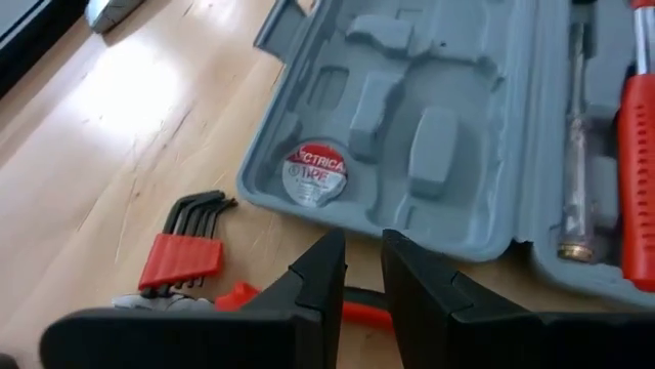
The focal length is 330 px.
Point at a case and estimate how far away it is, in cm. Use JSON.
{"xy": [424, 83], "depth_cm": 19.1}
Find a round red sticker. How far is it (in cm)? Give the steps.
Location: (314, 175)
Edges: (282, 175), (346, 175)
Apparent span = 346 - 282 = 64 px
Real span ~ 3.3 cm
Depth = focal length * real span / apparent span = 330 * 3.3 / 64 = 17.0 cm
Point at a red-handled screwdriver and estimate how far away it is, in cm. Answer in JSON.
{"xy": [638, 104], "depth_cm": 15.3}
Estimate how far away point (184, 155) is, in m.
0.204
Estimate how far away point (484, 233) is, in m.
0.140
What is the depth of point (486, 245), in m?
0.134
